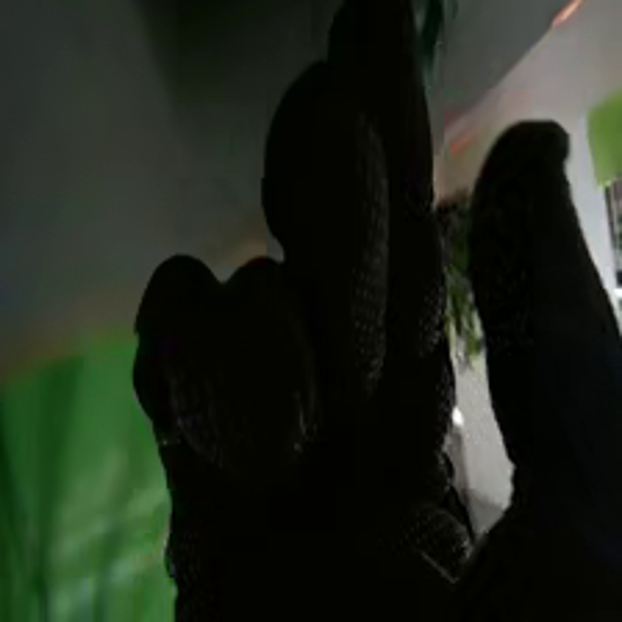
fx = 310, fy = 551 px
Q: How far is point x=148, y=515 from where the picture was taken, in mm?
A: Approximately 1215 mm
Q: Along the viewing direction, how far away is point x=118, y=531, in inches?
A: Approximately 46.6 in
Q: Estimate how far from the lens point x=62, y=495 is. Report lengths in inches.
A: Approximately 44.7 in
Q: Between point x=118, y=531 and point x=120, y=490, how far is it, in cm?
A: Approximately 8.7 cm
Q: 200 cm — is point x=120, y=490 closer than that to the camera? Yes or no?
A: Yes
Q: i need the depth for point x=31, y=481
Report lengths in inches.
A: Approximately 43.7 in
